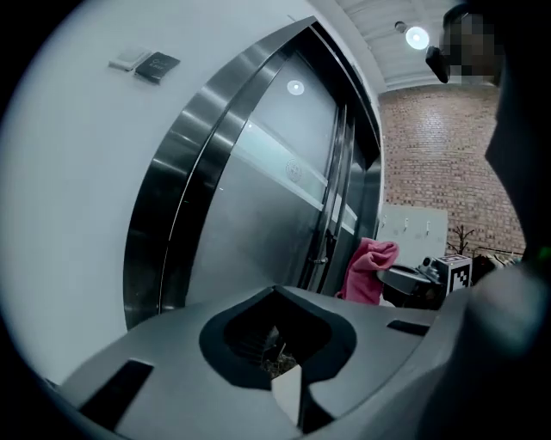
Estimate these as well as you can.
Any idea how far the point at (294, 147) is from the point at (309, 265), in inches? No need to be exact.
30 inches
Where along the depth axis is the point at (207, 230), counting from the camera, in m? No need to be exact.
0.45 metres
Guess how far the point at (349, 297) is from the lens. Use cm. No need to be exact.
20 centimetres
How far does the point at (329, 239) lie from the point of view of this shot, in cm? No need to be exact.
82 centimetres
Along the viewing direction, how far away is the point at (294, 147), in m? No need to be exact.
0.68 metres
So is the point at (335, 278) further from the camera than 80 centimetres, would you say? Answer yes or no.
Yes
